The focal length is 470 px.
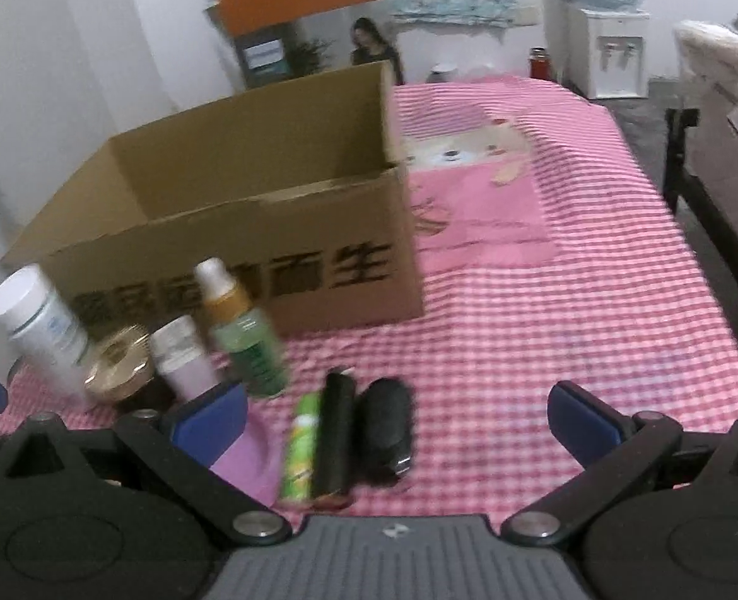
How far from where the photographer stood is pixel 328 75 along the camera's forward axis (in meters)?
0.41

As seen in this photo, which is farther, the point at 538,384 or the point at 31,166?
the point at 31,166

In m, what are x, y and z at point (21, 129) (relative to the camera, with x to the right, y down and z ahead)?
(-1.033, -0.479, 1.043)

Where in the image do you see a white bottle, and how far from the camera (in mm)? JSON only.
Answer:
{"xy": [40, 325], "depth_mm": 266}

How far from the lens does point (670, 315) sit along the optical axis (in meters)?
0.26

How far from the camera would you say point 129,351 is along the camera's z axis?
0.948 ft

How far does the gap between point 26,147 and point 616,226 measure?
1.47 meters

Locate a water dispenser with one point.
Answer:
(605, 16)

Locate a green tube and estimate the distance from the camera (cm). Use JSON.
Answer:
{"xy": [302, 448], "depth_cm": 24.7}

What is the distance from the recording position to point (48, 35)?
1.07 meters

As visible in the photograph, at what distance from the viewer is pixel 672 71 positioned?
5.169 ft

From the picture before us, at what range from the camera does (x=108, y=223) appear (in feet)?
1.43

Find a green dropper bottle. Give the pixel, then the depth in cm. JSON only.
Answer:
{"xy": [245, 332], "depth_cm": 26.3}

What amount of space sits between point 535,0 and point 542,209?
1.67 metres

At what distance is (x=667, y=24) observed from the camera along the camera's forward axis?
1436 millimetres

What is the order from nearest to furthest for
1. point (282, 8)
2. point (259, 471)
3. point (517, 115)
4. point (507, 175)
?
point (259, 471), point (507, 175), point (517, 115), point (282, 8)

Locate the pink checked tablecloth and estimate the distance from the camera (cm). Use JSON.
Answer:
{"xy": [548, 319], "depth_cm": 28.8}

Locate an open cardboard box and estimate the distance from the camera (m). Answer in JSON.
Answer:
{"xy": [239, 218], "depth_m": 0.260}

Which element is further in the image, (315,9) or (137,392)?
(315,9)

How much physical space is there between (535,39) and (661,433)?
6.495ft

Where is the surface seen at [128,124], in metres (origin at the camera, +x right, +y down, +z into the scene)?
(-0.867, -0.612, 1.451)

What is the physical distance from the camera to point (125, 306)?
313 millimetres

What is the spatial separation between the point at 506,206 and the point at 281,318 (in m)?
0.21
